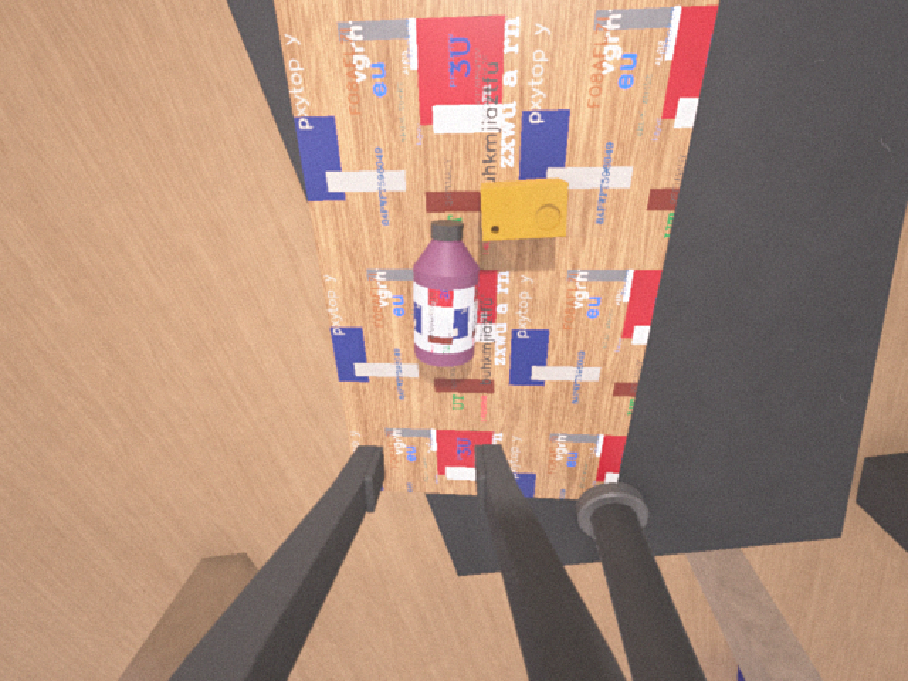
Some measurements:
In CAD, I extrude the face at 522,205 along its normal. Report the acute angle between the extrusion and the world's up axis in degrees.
approx. 0 degrees
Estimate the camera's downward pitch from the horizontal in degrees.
approx. 64 degrees
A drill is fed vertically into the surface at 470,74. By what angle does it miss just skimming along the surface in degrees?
approx. 90 degrees
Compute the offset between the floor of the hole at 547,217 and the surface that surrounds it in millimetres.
approx. 4 mm
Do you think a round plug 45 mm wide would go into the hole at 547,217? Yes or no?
no
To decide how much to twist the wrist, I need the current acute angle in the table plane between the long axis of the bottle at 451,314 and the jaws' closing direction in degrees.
approx. 87 degrees
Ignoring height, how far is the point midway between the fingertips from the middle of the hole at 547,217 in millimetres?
approx. 78 mm
